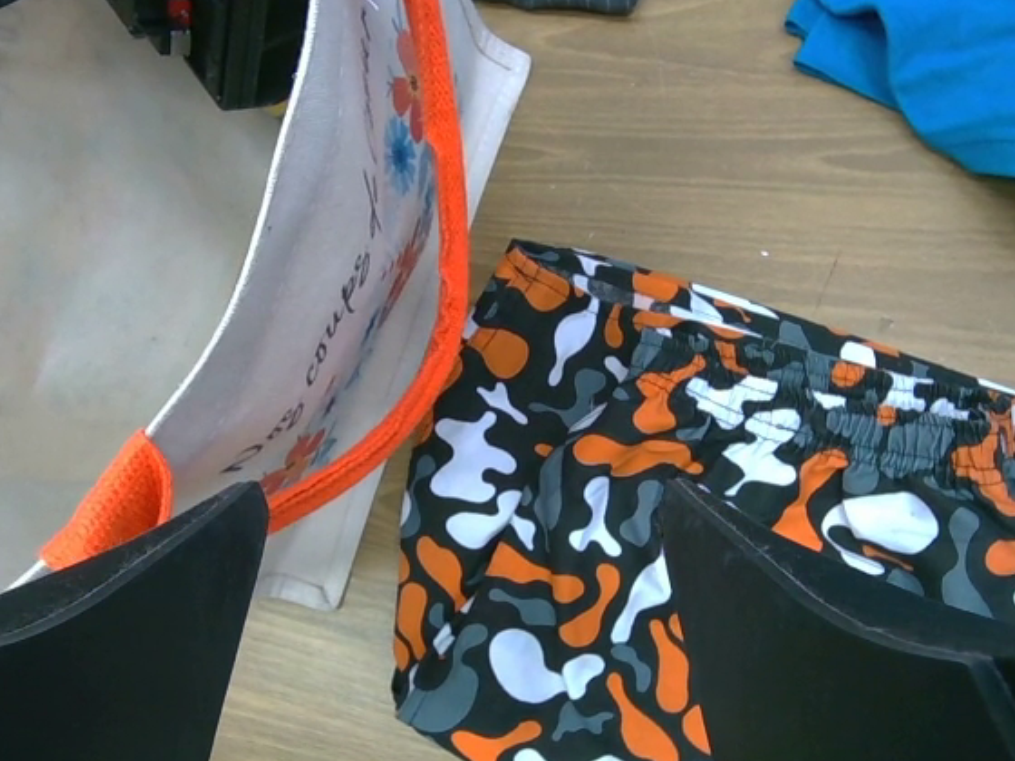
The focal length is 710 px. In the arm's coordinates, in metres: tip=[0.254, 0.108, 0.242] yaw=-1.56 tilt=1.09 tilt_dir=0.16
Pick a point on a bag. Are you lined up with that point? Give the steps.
Bag: at (80, 187)
Going straight down, the gripper lands at: (591, 526)
Error right in the picture ~ -0.220 m
Error up in the picture ~ 0.157 m
Picture right, in the arm's axes = (cos(yaw), sin(yaw)) = (cos(-1.56), sin(-1.56)) = (0.011, -1.000)
Picture up, in the arm's axes = (-sin(yaw), cos(yaw)) = (1.000, 0.011)
Move = error right * picture right + error up * picture up = -0.220 * (0.011, -1.000) + 0.157 * (1.000, 0.011) = (0.155, 0.222) m
New position = tip + move = (0.254, 0.108) + (0.155, 0.222) = (0.409, 0.330) m
Length of the move = sqrt(0.155**2 + 0.222**2) = 0.271 m
Lined up (within 0.02 m)? 0.271 >= 0.02, so no
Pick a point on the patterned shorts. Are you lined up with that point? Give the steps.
Patterned shorts: at (609, 377)
Going straight down, the gripper lands at: (591, 526)
Error right in the picture ~ 0.009 m
Error up in the picture ~ 0.076 m
Picture right, in the arm's axes = (cos(yaw), sin(yaw)) = (cos(-1.56), sin(-1.56)) = (0.011, -1.000)
Picture up, in the arm's axes = (-sin(yaw), cos(yaw)) = (1.000, 0.011)
Move = error right * picture right + error up * picture up = 0.009 * (0.011, -1.000) + 0.076 * (1.000, 0.011) = (0.076, -0.008) m
New position = tip + move = (0.254, 0.108) + (0.076, -0.008) = (0.330, 0.100) m
Length of the move = sqrt(0.076**2 + (-0.008)**2) = 0.076 m
Lined up (within 0.02 m)? 0.076 >= 0.02, so no
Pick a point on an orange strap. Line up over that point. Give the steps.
Orange strap: at (129, 500)
Going straight down, the gripper lands at: (591, 526)
Error right in the picture ~ -0.084 m
Error up in the picture ~ 0.001 m
Picture right, in the arm's axes = (cos(yaw), sin(yaw)) = (cos(-1.56), sin(-1.56)) = (0.011, -1.000)
Picture up, in the arm's axes = (-sin(yaw), cos(yaw)) = (1.000, 0.011)
Move = error right * picture right + error up * picture up = -0.084 * (0.011, -1.000) + 0.001 * (1.000, 0.011) = (0.000, 0.084) m
New position = tip + move = (0.254, 0.108) + (0.000, 0.084) = (0.254, 0.192) m
Length of the move = sqrt(0.000**2 + 0.084**2) = 0.084 m
Lined up already (within 0.02 m)? 0.084 >= 0.02, so no
